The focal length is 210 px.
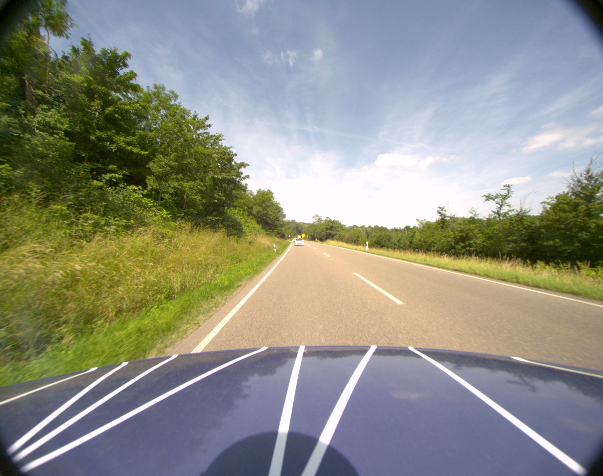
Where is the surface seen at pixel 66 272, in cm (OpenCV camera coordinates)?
(-457, 62, 410)

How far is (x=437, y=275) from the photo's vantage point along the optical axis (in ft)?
29.6

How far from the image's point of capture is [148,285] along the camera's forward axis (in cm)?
548

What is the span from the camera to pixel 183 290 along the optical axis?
6.34 m

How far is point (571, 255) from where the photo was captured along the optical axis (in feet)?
48.2

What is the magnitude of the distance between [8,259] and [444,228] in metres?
38.6

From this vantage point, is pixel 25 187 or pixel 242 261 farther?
pixel 242 261

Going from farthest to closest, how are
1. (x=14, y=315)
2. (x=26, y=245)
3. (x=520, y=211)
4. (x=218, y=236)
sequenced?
(x=520, y=211) > (x=218, y=236) > (x=26, y=245) > (x=14, y=315)

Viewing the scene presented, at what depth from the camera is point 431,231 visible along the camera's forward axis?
29.2m

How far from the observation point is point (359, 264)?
43.0 ft

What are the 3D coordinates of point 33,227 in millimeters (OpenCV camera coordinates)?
(-6784, -320, 5342)

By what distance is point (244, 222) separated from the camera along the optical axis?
2788 centimetres

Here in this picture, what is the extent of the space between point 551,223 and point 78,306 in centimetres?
2414

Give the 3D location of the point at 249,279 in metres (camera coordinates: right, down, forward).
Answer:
(-2.20, 1.62, 8.81)

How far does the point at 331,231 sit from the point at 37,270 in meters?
60.0

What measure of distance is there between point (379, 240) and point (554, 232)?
22.6 m

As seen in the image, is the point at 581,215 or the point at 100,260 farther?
the point at 581,215

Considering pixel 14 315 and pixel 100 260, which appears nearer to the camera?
pixel 14 315

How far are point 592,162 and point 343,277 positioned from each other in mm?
20445

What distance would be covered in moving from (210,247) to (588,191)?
2465 cm

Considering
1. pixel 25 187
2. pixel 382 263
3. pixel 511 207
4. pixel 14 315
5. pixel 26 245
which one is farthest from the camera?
pixel 511 207

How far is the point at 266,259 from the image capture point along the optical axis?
16.2 meters

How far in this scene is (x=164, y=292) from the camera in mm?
5660
